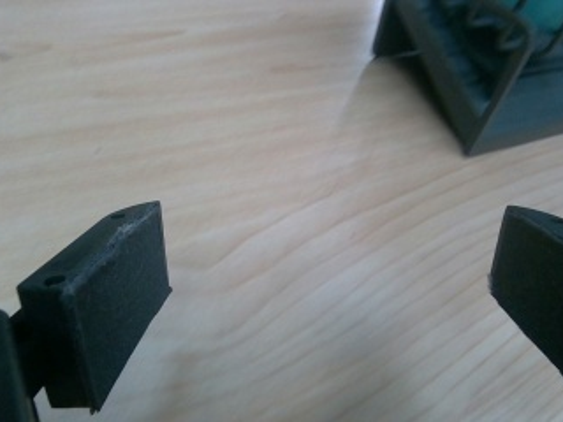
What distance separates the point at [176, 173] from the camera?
It's roughly 158 mm from the lens.

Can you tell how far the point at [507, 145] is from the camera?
Maybe 186 mm.

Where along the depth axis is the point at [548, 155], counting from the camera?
Its depth is about 188 mm.

